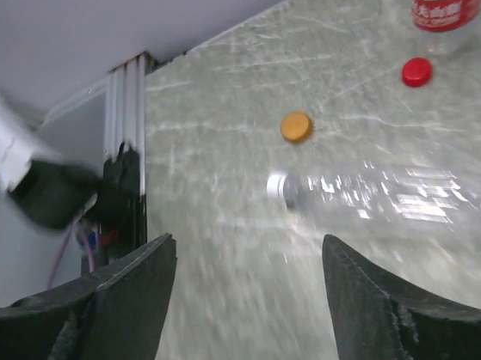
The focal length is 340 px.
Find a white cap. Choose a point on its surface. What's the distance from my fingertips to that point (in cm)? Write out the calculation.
Where the fingertips would meet: pixel (248, 243), depth ≈ 14.9 cm
White cap: pixel (275, 181), depth ≈ 37.1 cm
Forward = object depth - fingertip depth = 37.1 - 14.9 = 22.2 cm
Right of the fingertips ≈ 2.2 cm
Down from the fingertips ≈ -4.0 cm
Total distance = √(forward² + right² + down²) = √(22.2² + 2.2² + (-4.0)²) = 22.7 cm
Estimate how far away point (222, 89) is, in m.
0.507
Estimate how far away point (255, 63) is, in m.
0.493
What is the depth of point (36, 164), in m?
0.396
